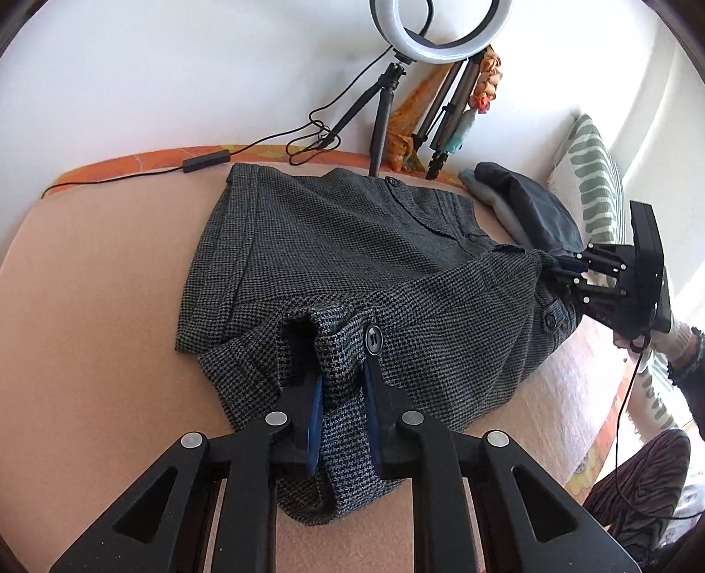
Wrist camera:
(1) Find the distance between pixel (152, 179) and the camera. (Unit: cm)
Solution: 27.7 cm
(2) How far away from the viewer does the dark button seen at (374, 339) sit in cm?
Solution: 12.0 cm
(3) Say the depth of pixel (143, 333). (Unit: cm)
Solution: 16.1 cm
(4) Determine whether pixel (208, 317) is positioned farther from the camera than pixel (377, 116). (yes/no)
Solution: No
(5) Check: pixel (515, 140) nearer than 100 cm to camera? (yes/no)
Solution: Yes
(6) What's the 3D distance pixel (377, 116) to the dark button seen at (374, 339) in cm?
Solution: 36.6 cm
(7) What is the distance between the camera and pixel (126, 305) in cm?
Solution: 16.8 cm
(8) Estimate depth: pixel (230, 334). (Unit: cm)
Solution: 16.2 cm
